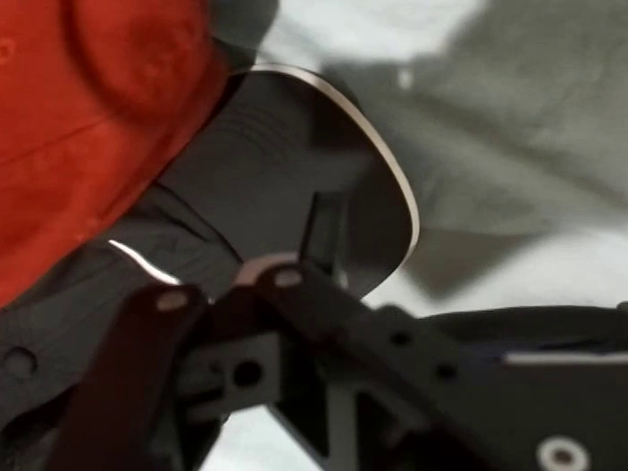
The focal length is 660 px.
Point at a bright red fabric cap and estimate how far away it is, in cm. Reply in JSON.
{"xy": [29, 71], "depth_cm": 18.7}
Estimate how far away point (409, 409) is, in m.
0.081
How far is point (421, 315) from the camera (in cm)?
31.4
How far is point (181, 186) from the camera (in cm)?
27.0
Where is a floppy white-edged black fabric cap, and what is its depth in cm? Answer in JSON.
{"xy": [288, 146], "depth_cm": 27.6}
